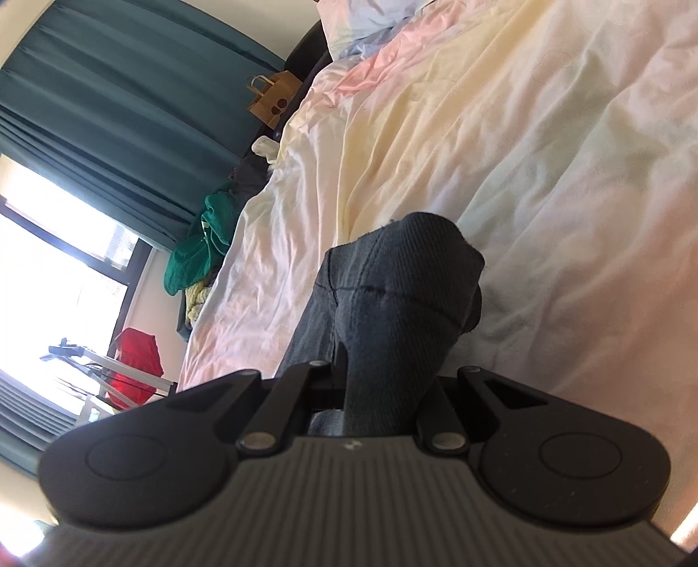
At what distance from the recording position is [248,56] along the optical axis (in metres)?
1.528

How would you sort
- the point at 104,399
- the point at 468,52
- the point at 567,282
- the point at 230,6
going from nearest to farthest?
1. the point at 567,282
2. the point at 468,52
3. the point at 104,399
4. the point at 230,6

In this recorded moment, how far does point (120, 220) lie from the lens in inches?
49.90

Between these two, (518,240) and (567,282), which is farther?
(518,240)

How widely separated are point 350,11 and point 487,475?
2.912 feet

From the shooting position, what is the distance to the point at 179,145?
139.1 cm

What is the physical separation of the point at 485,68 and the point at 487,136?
0.091 m

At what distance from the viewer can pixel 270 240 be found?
50.9 cm

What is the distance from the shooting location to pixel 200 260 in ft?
4.440

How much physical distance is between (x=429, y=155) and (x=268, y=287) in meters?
0.295

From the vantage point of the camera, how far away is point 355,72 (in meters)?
0.549

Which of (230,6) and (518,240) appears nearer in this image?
(518,240)

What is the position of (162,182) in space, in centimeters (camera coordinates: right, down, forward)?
(-96.8, -44.5, 137.4)

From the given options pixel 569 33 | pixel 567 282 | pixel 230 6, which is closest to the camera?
pixel 567 282

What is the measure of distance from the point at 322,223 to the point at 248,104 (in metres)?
1.544

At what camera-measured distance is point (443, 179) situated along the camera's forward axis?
0.817 ft

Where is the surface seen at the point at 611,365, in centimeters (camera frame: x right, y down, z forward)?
(10.5, 3.9, 9.9)

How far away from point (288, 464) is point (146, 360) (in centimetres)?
147.7

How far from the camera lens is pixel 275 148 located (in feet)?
4.134

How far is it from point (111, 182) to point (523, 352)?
1752mm

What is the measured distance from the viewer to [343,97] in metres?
0.559

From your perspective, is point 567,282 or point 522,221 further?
point 522,221

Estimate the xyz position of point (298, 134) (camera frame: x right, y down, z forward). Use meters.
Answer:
(-0.122, -0.290, 0.637)
